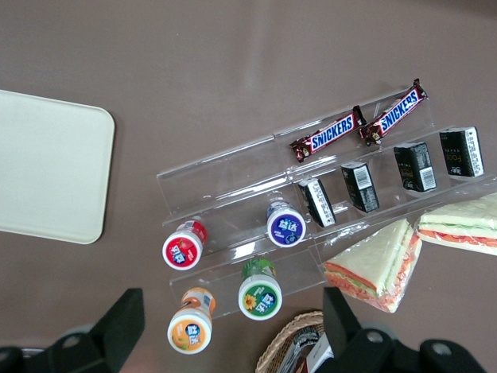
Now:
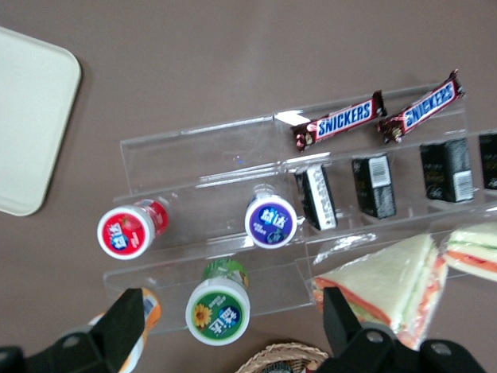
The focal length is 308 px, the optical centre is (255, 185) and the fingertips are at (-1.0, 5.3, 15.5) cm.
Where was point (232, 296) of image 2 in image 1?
[268, 286]
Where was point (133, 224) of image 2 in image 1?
[187, 244]
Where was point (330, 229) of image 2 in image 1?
[331, 225]
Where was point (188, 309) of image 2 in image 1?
[240, 299]
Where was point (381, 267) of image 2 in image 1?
[369, 250]
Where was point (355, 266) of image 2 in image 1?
[351, 251]
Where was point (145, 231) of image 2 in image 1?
[197, 248]
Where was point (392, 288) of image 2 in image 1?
[377, 265]
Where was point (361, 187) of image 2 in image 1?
[350, 189]
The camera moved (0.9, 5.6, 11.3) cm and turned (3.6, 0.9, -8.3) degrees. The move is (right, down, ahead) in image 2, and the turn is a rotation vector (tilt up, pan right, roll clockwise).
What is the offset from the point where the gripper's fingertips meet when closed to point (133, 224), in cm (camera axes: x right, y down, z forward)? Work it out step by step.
In image 1: (187, 244)
Lens distortion: small
With the camera's turn undone = (187, 244) rotated by (-3.6, -0.9, 8.3) degrees = (172, 253)
Parallax in x = 172 − 133 = 39 px
Pixels from centre = 172 − 255 = -83 px
Depth = (focal length × move right − pixels from centre × move ahead) / parallax = (308 × 0.9 − (-83) × 11.3) / 39 = (277.2 − (-937.9)) / 39 = 1215.1 / 39 = 31.2 cm
Right of the camera ≈ -12.5 cm
Down from the camera ≈ 4.1 cm
From the fingertips = (right, down, depth) − fingertips = (-12.5, 4.1, 31.2) − (-1.0, 5.3, 15.5) = (-11.5, -1.2, 15.7) cm
Would closing now pinch that exact spot? no
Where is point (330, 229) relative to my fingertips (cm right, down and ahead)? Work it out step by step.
In image 1: (331, 225)
Lens distortion: small
With the camera's turn undone = (331, 225) rotated by (-3.6, -0.9, 8.3) degrees = (319, 255)
Parallax in y = 255 − 229 = 26 px
Pixels from centre = 255 − 185 = 70 px
Depth = (focal length × move down − pixels from centre × move ahead) / parallax = (308 × 5.6 − 70 × 11.3) / 26 = (1724.8 − 791) / 26 = 933.8 / 26 = 35.9 cm
Right of the camera = (x − centre x) × depth / focal length = (330 − 255) × 35.9 / 308 = 8.7 cm
Down from the camera = (y − centre y) × depth / focal length = (229 − 185) × 35.9 / 308 = 5.1 cm
From the fingertips = (right, down, depth) − fingertips = (8.7, 5.1, 35.9) − (-1.0, 5.3, 15.5) = (9.7, -0.2, 20.4) cm
Would closing now pinch that exact spot? no
